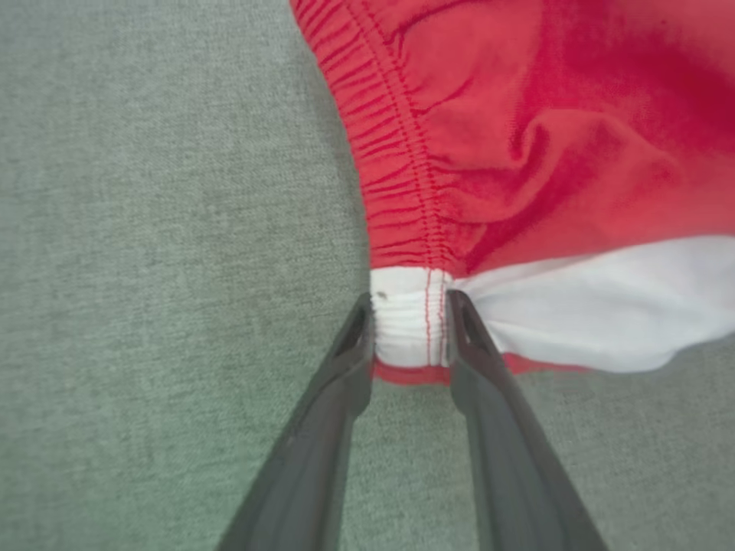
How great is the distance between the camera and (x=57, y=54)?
13.8 centimetres

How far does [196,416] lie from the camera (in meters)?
0.11

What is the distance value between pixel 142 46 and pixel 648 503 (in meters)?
0.24

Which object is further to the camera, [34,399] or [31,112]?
[31,112]

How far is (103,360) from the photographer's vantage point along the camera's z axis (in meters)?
0.11

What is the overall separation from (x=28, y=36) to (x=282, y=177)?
0.11m

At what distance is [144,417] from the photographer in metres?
0.11

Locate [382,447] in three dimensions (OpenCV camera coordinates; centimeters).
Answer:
(0.5, 5.1, 10.8)

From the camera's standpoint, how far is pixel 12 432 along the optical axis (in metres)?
0.11

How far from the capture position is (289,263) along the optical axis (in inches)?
4.67

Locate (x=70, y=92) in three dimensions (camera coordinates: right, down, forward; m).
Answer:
(-0.100, -0.062, 0.133)

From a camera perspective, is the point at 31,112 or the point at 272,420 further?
the point at 31,112

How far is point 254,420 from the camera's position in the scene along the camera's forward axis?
0.11 meters

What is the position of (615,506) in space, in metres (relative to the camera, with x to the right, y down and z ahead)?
(0.081, 0.076, 0.108)

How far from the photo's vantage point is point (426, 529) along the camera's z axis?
104 mm

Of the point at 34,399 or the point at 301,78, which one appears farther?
the point at 301,78

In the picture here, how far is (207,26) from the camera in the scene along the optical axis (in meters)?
0.14

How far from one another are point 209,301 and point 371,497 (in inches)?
2.97

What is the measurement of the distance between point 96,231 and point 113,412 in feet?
0.18

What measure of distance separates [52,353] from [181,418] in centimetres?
4.2
